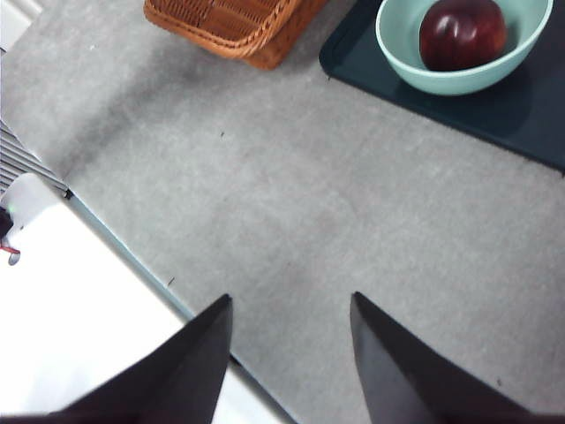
In the comparison between the point at <274, 139> and the point at <242, 30>, the closer to the camera is the point at <274, 139>.
In this image, the depth of the point at <373, 87> is roughly 36 centimeters.
The point at <242, 30> lies at a distance from the point at <274, 139> of about 15 centimeters.
The point at <196, 256> lies at roughly 37 centimeters from the camera.
In the real scene, the point at <504, 370> and the point at <196, 256> are separated by 26 centimeters, point to point.
A string stretched from the point at <279, 261> to the point at <516, 374> would measure 18 centimeters.
